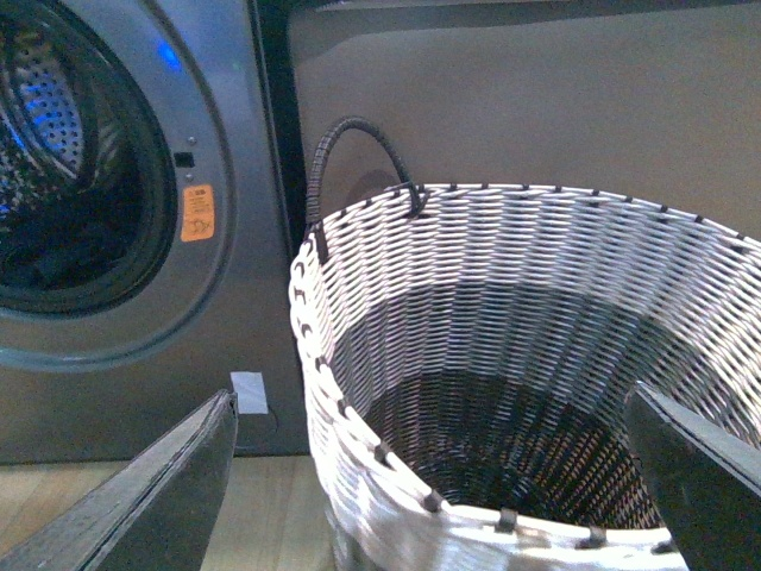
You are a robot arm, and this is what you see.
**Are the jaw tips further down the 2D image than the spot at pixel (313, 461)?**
no

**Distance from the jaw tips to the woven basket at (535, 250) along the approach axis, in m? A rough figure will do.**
roughly 0.34 meters

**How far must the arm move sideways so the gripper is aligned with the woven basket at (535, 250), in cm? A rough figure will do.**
right 14 centimeters

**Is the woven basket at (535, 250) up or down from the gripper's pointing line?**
down

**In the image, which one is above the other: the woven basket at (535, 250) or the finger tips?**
the woven basket at (535, 250)

